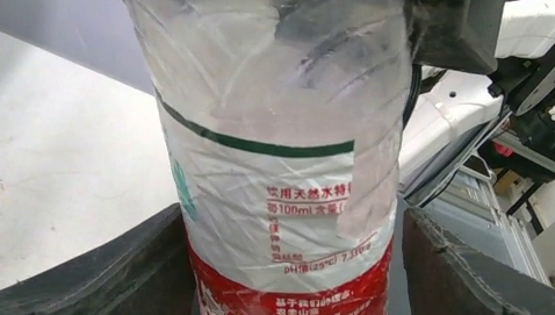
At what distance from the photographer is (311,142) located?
8.2 centimetres

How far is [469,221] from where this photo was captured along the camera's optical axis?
2.999ft

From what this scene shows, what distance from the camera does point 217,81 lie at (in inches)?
3.08

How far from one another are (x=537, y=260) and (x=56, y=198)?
852mm

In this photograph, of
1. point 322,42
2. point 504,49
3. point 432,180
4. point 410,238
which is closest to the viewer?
point 322,42

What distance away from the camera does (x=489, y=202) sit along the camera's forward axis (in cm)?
100.3

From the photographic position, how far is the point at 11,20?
0.719 m

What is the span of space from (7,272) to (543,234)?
2275 millimetres

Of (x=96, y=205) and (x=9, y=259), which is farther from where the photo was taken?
(x=96, y=205)

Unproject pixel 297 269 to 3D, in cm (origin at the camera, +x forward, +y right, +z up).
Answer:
(9.9, 0.4, -2.2)

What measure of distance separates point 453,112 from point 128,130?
0.399 meters

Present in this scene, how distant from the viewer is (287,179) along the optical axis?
87mm

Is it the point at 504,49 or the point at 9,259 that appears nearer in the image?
the point at 504,49

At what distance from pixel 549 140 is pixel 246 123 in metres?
1.585

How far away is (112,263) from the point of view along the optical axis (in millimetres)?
97

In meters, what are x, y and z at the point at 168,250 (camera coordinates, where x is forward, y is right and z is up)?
(0.120, -0.025, -0.022)

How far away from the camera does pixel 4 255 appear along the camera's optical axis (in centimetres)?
46.4

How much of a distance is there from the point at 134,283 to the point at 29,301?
0.023 metres

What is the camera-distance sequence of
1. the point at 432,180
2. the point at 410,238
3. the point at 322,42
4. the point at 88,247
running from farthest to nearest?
the point at 432,180
the point at 88,247
the point at 410,238
the point at 322,42

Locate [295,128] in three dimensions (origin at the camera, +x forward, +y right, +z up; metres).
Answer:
(0.080, 0.003, 0.005)

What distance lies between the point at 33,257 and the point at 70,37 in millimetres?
373

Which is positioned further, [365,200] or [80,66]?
[80,66]

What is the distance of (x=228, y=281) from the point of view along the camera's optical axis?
0.107 m
